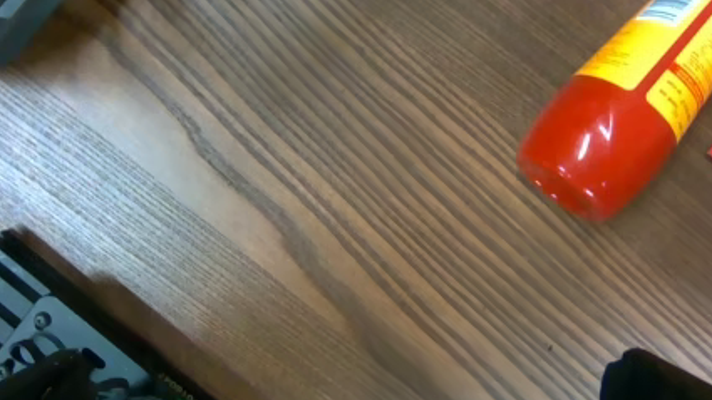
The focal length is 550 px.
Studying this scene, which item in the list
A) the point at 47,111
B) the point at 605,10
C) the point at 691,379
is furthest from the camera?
the point at 47,111

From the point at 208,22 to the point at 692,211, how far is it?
295 millimetres

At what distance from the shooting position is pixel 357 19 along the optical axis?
0.303 meters

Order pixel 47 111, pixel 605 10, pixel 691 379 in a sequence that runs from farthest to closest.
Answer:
pixel 47 111 > pixel 605 10 > pixel 691 379

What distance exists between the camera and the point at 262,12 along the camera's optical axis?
30.6 centimetres

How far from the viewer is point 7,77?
31.9cm

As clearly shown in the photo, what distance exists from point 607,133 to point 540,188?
0.157 ft

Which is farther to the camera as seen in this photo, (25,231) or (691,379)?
(25,231)

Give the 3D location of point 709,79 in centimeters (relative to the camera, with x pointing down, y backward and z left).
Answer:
(-5.7, -25.4, -16.7)

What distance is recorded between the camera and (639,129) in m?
0.247

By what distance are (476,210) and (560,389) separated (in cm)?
11.8

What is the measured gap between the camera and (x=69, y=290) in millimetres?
323

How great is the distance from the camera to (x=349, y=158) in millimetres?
312

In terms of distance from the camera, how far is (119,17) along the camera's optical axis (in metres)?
0.311

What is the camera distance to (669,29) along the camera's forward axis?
25.2 cm

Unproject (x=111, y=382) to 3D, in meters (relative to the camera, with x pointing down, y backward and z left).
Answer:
(0.103, -0.308, 0.138)

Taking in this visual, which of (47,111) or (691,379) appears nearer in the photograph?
(691,379)

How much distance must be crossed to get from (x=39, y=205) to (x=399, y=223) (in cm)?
21.7

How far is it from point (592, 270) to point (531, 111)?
0.098 meters

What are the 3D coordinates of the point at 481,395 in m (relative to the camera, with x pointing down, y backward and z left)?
(0.116, -0.325, -0.075)

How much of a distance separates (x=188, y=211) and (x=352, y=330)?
120mm

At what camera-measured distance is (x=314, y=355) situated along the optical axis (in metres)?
0.328
